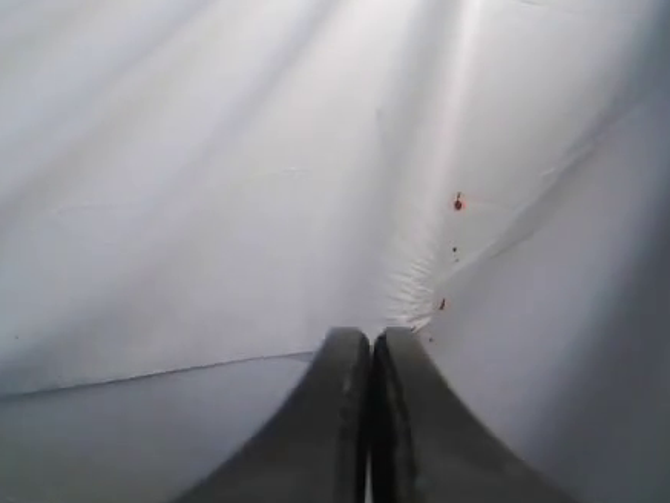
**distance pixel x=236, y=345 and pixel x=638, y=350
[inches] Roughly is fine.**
21 inches.

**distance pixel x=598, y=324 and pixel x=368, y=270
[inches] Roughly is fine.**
13 inches.

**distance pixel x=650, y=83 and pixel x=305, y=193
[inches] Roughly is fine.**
18 inches.

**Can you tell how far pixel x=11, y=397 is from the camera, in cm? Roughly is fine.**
102 centimetres.

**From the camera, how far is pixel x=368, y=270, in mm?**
982 millimetres.

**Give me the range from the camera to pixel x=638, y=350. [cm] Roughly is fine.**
101 centimetres.

